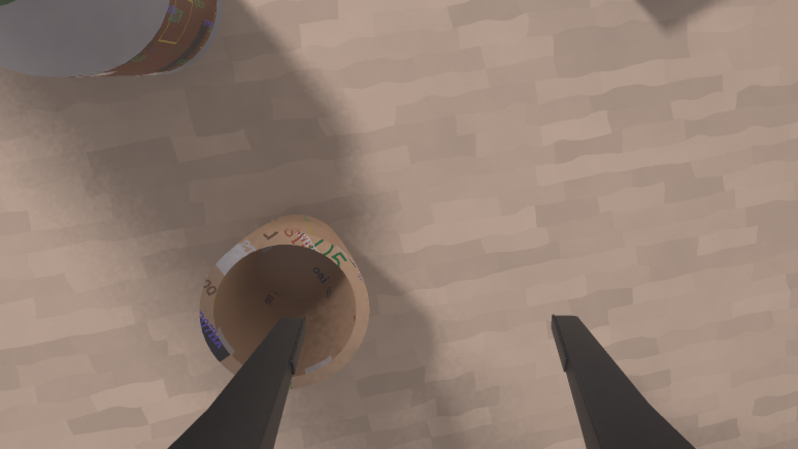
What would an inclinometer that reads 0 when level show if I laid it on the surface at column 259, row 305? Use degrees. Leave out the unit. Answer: 82
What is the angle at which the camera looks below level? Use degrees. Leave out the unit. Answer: 76
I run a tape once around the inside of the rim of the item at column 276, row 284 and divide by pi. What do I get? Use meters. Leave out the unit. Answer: 0.051
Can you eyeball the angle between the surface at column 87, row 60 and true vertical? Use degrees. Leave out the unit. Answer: 30
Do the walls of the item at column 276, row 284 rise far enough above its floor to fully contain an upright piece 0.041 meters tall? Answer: Yes.
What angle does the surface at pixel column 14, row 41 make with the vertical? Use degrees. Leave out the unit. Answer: 30
